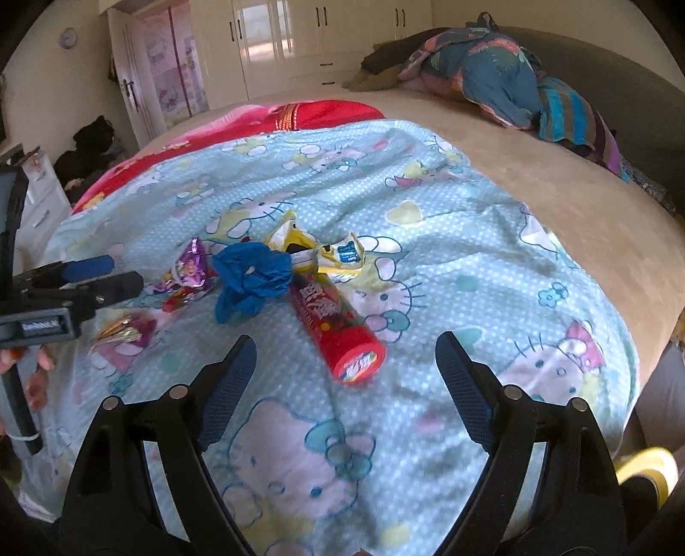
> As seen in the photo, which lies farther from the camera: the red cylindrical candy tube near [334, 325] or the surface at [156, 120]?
the surface at [156, 120]
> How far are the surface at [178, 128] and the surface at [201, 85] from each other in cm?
They're about 221.3 centimeters apart.
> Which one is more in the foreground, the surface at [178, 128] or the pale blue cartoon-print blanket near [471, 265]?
I'd say the pale blue cartoon-print blanket near [471, 265].
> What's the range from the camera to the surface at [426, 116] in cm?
Around 70.2 centimeters.
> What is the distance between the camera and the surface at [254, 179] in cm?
Somewhere near 34.5 centimeters.
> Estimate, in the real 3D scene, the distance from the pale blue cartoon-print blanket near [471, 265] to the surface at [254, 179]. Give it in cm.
Around 30.0 centimeters, point to point.
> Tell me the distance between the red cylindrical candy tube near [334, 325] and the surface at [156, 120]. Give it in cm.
353.8 centimeters
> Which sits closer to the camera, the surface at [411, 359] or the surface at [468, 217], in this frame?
That would be the surface at [411, 359].
